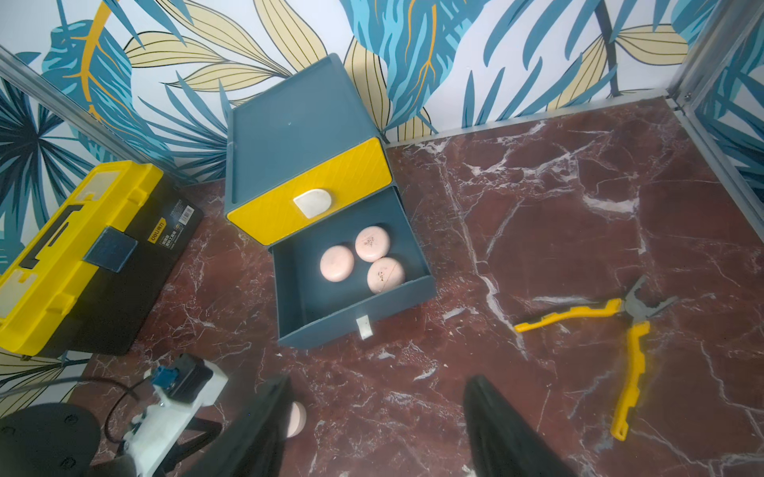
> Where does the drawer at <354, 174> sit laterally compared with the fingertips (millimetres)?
That's 26 millimetres left.
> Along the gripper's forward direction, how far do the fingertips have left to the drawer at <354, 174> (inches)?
Around 9.4 inches forward.
